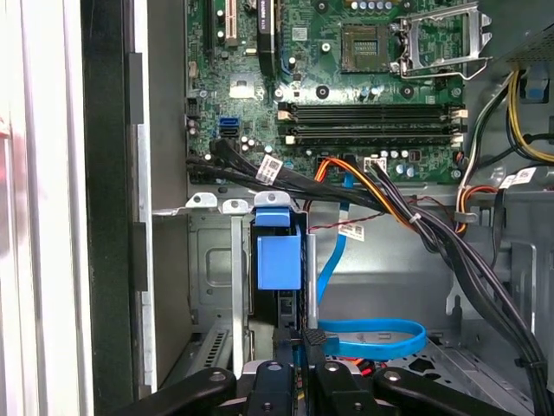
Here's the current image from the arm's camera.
- For this image, determine the depth of the point near (279,258). Give it in mm.
- 168 mm
- The spot at pixel (391,297) is how far from the point near (217,261) (mm)?
- 169 mm
- Can you tell how far the point near (217,261) is from the camera (mm)?
- 325 mm
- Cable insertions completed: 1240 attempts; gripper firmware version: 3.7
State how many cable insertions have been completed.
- The number of cable insertions completed is 1240 attempts.
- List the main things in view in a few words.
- Circuit board, wires, blue cable, blue plastic part, metal case, black gripper
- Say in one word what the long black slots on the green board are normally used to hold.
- Memory
- Taking 400 mm as the threshold, is the spot at pixel (101,288) beyond it from the camera? Return a boolean.
- false
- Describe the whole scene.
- The photo looks into an open metal computer case with a green circuit board at the top. Bundles of black, orange and yellow wires run across the middle and down the right side, along with a flat blue cable. A black gripper reaches in from the bottom edge, near a bright blue plastic part.
